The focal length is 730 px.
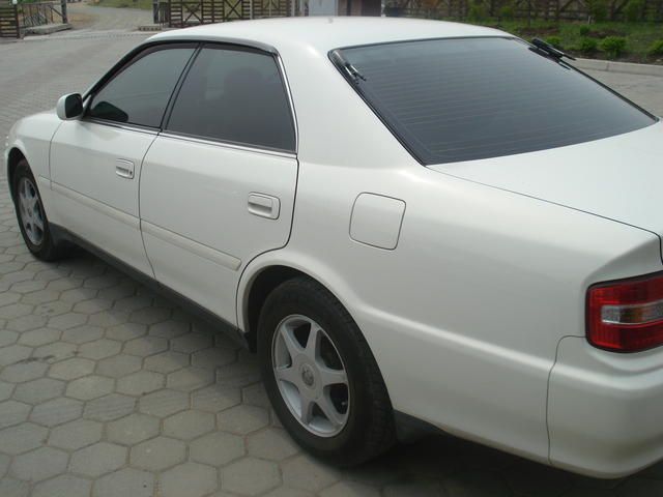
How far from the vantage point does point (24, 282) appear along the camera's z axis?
15.3 feet

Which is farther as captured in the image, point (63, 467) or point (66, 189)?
point (66, 189)

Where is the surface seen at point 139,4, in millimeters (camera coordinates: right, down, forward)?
(-14432, -18322, 54688)

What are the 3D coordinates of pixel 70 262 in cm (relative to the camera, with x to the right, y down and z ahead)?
(-178, 10, 498)

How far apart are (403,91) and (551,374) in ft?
3.97

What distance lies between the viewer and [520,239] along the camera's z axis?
77.0 inches

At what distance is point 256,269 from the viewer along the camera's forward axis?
2.75m

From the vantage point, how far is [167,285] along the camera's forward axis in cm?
347

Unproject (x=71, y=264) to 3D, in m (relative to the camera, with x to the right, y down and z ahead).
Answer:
(-1.77, 0.11, 4.95)

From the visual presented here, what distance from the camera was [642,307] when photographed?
188 cm

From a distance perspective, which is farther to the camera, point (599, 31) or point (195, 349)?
point (599, 31)

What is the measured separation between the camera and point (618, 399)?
1.85 metres

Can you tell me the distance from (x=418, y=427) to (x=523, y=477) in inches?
25.4

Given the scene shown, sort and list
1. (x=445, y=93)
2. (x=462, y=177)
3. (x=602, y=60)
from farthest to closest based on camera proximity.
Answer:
(x=602, y=60) → (x=445, y=93) → (x=462, y=177)

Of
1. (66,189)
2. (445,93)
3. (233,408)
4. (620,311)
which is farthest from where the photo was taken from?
(66,189)

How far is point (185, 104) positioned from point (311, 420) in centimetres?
155

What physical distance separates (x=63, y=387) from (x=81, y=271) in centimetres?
159

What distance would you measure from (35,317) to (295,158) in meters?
2.26

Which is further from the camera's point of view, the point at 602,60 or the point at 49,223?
the point at 602,60

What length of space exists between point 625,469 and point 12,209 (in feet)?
18.6

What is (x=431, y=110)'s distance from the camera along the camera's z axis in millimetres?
2600

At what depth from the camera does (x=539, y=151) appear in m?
2.45

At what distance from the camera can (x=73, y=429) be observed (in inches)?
120
